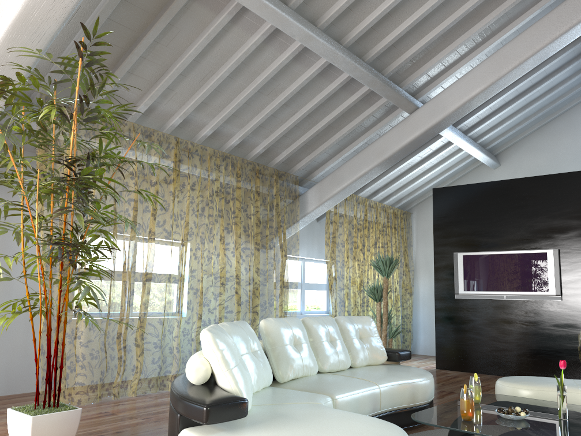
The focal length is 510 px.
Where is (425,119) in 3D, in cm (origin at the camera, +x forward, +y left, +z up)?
(608, -160, 117)

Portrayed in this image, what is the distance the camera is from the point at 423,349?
9.10 m

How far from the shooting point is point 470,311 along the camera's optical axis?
7027mm

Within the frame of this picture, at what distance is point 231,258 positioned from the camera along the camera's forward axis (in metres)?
10.6

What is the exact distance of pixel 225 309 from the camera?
10.3 metres

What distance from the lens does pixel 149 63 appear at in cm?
454

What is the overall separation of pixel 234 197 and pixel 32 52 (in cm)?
759

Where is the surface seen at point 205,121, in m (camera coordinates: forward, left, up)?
(5.49, 0.91, 1.03)

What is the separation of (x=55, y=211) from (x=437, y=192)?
588 cm

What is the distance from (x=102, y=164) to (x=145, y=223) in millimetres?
6876

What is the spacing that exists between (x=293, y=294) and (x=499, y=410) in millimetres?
9094

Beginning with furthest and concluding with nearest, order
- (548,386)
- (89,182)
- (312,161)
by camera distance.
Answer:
1. (312,161)
2. (548,386)
3. (89,182)

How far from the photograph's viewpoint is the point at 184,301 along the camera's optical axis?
9685 mm

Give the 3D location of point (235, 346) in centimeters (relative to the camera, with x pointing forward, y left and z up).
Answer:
(273, 30, -68)

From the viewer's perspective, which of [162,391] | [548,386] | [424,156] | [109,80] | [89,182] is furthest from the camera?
[424,156]

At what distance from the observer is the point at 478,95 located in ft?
18.9

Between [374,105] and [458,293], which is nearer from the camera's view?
[374,105]

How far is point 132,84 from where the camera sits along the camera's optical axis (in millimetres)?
4682

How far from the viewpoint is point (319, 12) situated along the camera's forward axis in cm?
469

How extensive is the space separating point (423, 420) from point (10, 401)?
3599 millimetres

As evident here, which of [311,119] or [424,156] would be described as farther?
[424,156]

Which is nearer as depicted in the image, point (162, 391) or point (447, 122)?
point (162, 391)

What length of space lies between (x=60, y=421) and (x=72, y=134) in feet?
5.50
